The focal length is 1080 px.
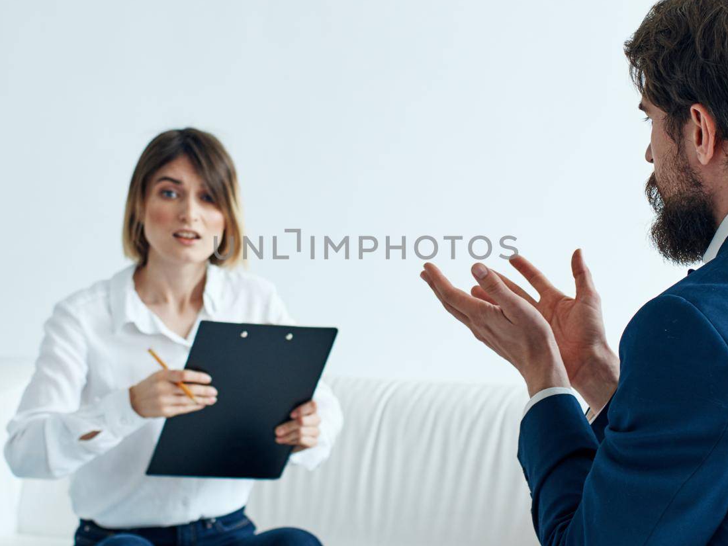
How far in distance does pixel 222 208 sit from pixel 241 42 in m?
1.13

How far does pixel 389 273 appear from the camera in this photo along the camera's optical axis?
3214 millimetres

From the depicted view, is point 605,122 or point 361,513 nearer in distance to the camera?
point 361,513

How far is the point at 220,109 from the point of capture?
319cm

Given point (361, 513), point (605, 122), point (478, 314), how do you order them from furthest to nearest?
point (605, 122), point (361, 513), point (478, 314)

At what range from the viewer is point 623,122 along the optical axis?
3000mm

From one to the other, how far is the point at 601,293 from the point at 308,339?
1.36m

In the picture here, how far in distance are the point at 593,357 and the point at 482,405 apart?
1109 millimetres

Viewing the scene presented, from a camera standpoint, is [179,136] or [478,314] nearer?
[478,314]

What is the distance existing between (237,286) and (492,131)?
43.9 inches

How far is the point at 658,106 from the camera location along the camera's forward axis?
1172mm

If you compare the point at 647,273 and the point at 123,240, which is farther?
the point at 647,273

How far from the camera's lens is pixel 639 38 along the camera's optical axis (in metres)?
1.19

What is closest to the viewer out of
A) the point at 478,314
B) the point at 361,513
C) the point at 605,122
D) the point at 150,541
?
the point at 478,314

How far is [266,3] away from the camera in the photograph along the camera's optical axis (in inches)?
124

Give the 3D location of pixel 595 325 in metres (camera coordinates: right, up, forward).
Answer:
(0.30, -0.07, 1.40)

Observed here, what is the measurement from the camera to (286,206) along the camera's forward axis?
319 centimetres

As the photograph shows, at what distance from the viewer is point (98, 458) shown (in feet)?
6.71

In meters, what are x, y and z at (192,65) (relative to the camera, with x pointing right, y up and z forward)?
(-0.51, 0.62, 3.21)

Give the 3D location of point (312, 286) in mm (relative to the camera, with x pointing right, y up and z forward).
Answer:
(-155, -42, 3266)

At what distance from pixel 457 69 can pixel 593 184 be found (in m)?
0.50

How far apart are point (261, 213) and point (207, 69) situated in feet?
1.50

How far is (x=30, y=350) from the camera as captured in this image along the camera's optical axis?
11.4ft
